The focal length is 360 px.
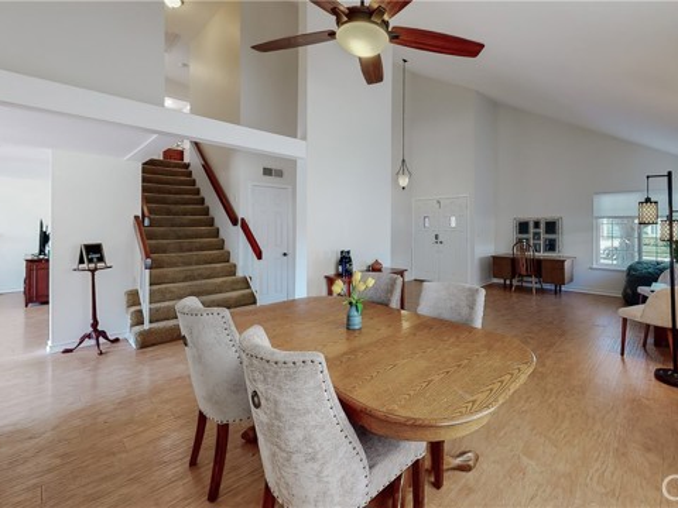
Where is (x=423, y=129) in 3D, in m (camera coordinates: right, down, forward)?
(2.01, -2.95, 8.30)

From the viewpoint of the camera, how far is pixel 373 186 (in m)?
4.97

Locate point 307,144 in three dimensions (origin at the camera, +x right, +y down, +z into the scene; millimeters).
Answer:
(-354, -1284, 4213)

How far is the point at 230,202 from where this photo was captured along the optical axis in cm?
574

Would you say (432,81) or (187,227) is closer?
(187,227)

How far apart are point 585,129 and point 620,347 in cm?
502

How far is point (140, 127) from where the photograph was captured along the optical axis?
3.17 meters

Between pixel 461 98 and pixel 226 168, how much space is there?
5.08 m

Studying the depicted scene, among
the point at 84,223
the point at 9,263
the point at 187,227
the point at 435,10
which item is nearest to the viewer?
the point at 435,10

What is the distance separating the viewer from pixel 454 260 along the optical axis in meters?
7.80

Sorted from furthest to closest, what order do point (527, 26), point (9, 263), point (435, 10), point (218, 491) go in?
point (9, 263), point (435, 10), point (527, 26), point (218, 491)

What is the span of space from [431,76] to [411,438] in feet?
26.7

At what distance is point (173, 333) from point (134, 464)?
2367mm

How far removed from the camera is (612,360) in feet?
10.9

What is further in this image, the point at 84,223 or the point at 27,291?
the point at 27,291

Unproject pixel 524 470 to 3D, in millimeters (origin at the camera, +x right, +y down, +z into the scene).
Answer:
(997, 1156, 1841)

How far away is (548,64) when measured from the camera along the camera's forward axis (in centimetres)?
348

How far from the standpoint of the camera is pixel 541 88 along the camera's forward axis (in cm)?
455

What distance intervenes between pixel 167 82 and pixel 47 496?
940cm

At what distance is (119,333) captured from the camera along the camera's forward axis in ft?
14.7

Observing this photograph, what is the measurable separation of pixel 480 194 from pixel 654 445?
244 inches

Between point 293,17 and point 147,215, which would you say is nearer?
point 147,215

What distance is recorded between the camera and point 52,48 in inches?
119
